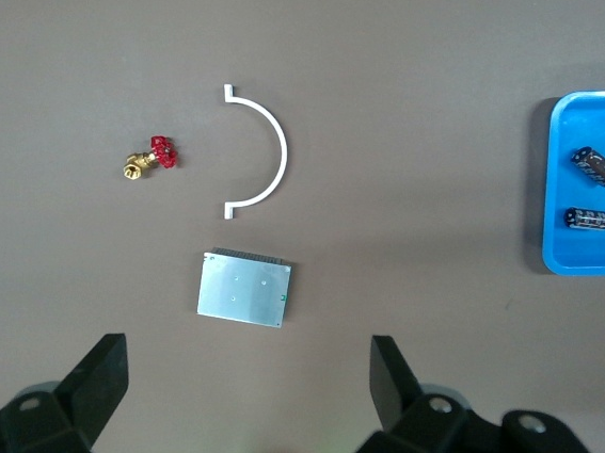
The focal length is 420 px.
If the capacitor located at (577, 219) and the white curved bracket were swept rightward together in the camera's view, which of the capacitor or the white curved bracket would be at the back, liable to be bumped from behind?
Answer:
The white curved bracket.
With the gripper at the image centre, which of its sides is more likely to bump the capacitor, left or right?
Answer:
Right.
